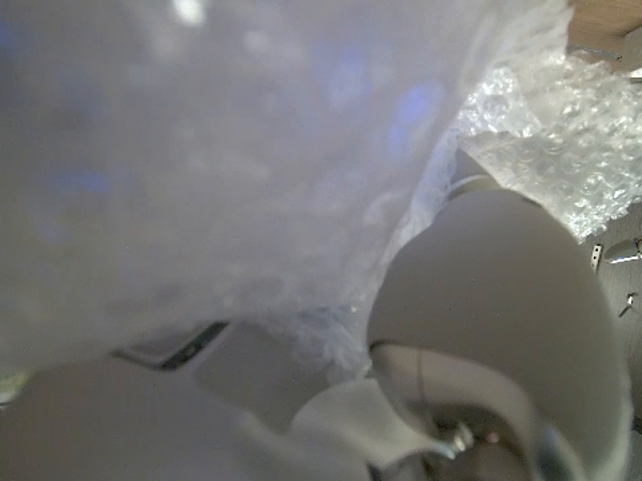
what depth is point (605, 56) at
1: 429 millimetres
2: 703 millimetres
1: 429 millimetres
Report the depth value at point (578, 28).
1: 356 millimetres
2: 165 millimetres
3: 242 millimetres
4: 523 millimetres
1: 356 millimetres
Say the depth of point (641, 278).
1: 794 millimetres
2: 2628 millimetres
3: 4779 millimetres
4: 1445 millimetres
4: 1445 millimetres
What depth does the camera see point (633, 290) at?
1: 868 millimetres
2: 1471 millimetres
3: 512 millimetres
2: 1471 millimetres
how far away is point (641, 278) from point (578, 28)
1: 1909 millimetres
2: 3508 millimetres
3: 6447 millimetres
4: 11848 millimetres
1: 1909 millimetres
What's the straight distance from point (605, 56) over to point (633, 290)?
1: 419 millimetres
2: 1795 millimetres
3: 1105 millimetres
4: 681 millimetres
2: 1795 millimetres
